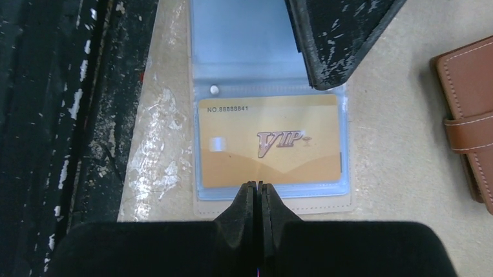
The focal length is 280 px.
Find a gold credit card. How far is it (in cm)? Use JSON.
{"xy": [269, 136], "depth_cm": 17.4}
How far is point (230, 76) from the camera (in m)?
0.17
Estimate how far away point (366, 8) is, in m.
0.09
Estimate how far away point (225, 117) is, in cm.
17.2
